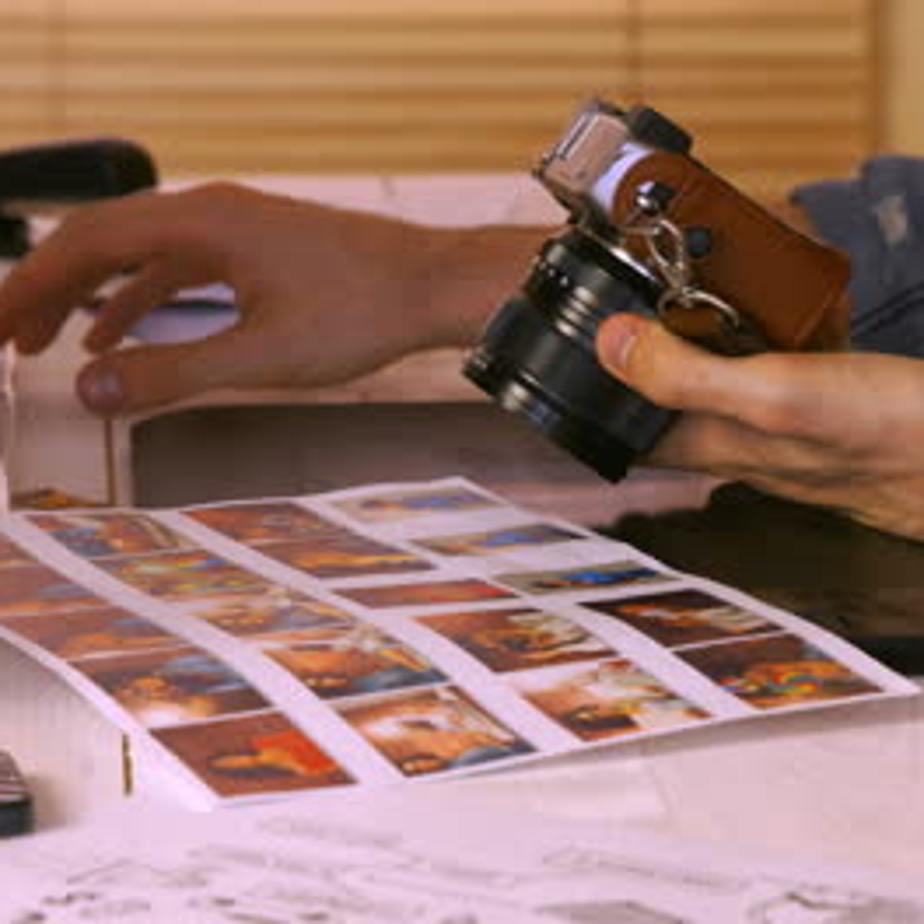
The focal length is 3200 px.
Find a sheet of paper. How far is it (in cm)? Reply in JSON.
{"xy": [372, 635], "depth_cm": 92.5}
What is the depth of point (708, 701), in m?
0.900
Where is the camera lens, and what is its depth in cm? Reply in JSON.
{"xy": [568, 358], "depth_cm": 95.9}
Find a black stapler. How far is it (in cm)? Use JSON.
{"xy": [12, 183], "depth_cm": 140.6}
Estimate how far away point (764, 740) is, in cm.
89.4
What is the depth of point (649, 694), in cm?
90.2
